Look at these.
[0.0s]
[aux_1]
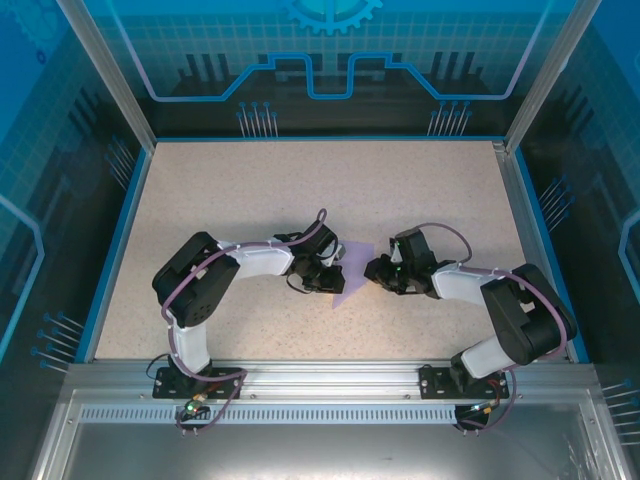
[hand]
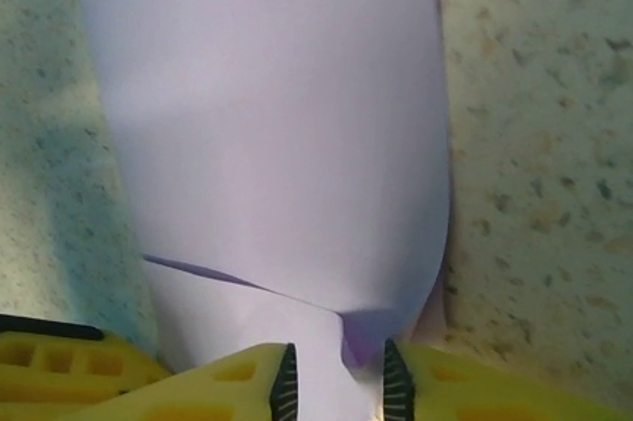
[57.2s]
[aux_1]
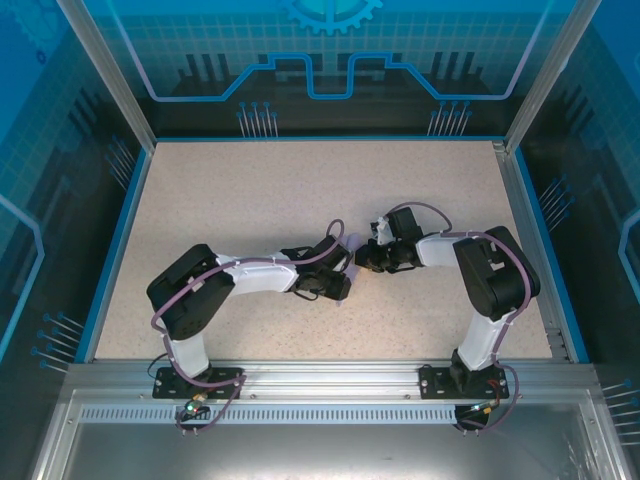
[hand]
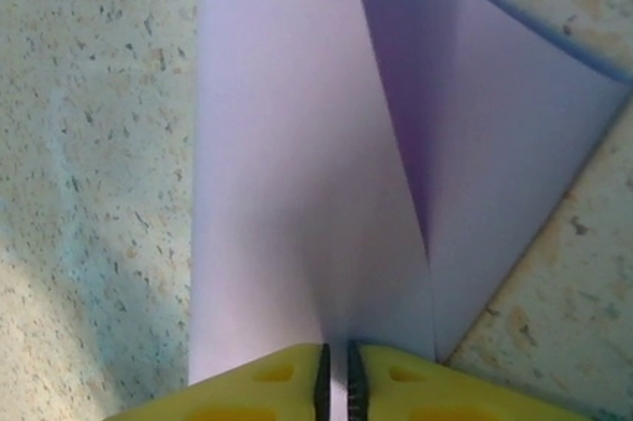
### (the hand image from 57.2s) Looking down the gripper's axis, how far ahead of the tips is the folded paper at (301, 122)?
1.3 centimetres.

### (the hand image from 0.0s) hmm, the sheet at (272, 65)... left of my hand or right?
Left.

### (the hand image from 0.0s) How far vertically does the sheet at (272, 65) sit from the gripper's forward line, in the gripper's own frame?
3.9 centimetres up.

